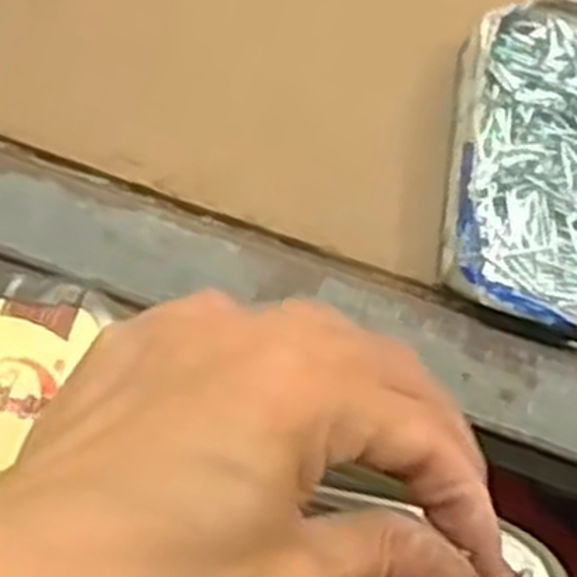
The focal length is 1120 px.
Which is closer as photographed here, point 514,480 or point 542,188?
point 542,188

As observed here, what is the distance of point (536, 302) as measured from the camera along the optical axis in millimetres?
379

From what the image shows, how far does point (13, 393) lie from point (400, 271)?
153 millimetres

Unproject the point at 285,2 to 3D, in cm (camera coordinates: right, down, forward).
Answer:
(-0.1, -11.6, 45.8)

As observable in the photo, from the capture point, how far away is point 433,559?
280mm

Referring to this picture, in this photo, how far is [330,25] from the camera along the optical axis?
453 mm

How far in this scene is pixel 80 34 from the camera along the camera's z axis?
1.493ft

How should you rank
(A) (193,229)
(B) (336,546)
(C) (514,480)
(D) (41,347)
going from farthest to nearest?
1. (C) (514,480)
2. (A) (193,229)
3. (D) (41,347)
4. (B) (336,546)

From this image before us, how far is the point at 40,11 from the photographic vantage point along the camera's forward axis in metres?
0.458

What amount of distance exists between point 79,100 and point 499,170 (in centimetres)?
16.6

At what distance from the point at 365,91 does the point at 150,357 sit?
20.1 cm

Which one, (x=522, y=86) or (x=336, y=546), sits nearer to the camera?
(x=336, y=546)

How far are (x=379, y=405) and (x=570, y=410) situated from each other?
140mm

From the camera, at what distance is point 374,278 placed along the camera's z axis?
40.5 centimetres

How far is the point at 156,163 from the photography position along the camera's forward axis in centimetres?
42.7

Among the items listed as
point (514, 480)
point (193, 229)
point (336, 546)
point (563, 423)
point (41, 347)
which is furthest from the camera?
point (514, 480)

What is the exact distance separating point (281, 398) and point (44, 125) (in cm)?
23.1

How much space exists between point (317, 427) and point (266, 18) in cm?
24.8

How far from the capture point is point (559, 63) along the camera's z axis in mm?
422

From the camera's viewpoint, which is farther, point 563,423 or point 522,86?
point 522,86

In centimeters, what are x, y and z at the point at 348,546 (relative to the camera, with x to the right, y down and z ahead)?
(1.4, 6.2, 26.7)

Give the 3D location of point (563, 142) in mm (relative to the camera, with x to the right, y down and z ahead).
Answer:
(102, -54, 415)

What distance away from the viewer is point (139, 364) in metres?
0.274
